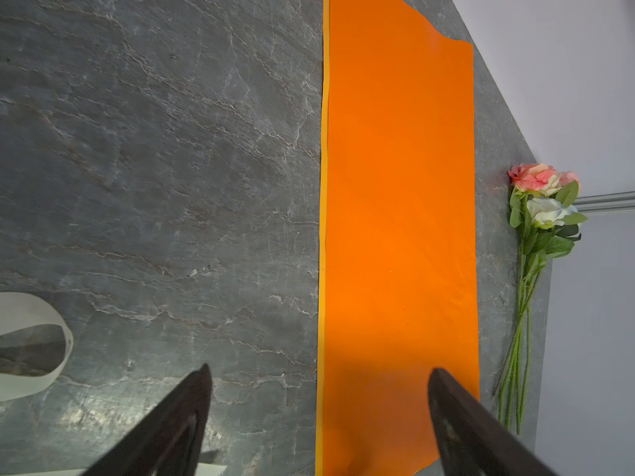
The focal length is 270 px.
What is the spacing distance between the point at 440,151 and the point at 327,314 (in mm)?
275

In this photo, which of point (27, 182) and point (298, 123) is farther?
point (298, 123)

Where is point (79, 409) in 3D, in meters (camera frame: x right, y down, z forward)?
(-0.138, 0.092, 0.153)

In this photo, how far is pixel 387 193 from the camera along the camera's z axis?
31.7cm

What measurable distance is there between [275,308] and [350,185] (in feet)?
0.460

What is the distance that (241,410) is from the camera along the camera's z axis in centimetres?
20.9

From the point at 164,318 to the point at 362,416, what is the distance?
0.221 metres

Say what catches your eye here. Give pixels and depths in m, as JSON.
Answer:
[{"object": "orange paper wrap", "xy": [396, 206], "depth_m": 0.326}, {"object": "white ribbon", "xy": [9, 350], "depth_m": 0.137}]

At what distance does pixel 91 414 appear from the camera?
0.512ft

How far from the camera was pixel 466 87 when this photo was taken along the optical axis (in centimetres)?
42.7

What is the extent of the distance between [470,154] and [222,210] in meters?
0.400

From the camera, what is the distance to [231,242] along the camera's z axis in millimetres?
208

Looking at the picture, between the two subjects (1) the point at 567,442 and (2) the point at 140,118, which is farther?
(1) the point at 567,442

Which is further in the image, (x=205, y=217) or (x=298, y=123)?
(x=298, y=123)

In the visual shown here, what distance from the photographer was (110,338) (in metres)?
0.162

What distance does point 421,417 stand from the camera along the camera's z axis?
0.344m

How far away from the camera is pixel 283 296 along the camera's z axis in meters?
0.234

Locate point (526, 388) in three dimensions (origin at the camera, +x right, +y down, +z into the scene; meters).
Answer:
(0.427, 0.289, 0.564)
